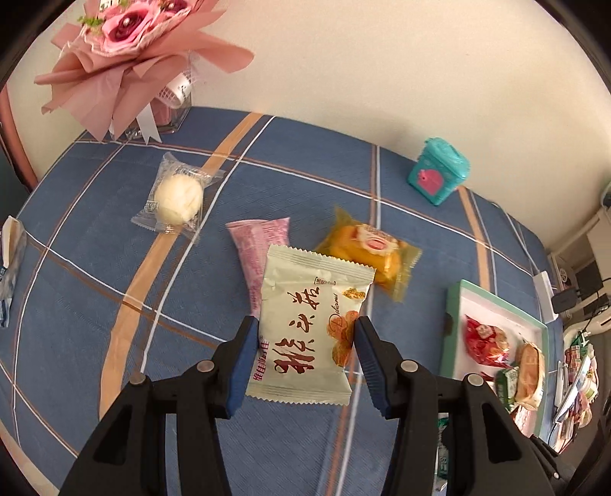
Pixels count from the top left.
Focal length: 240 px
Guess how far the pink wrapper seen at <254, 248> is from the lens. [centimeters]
20.6 cm.
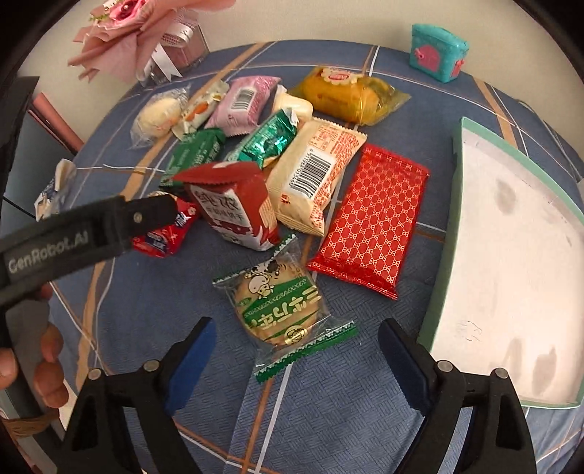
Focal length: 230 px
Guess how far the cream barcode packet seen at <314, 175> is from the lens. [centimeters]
14.0 cm.
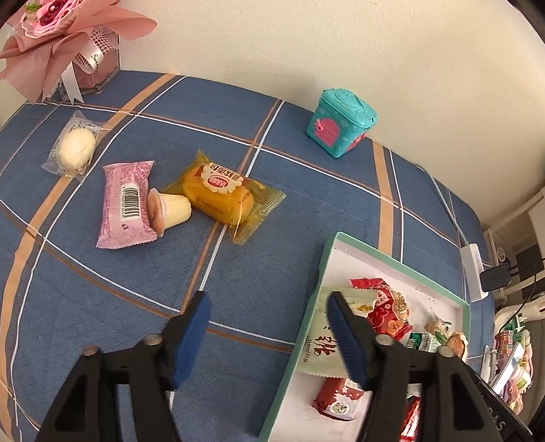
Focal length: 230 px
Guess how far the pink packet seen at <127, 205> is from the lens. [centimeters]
18.0 cm.
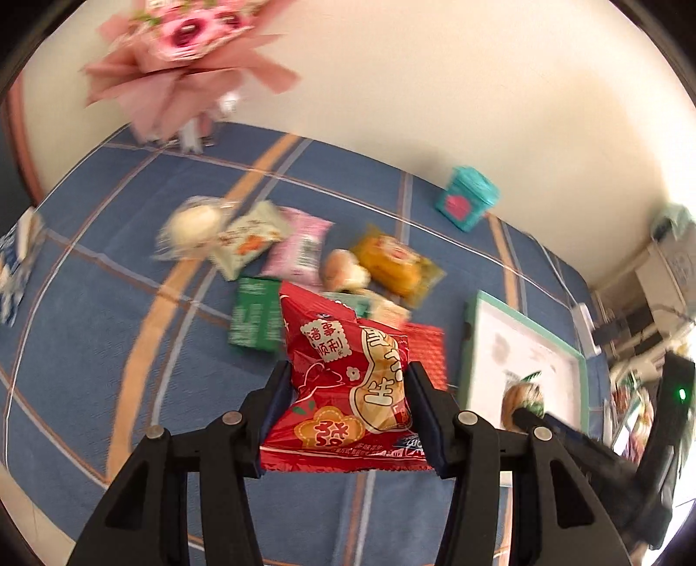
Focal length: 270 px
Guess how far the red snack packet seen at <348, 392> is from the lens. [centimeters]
9.5 cm.
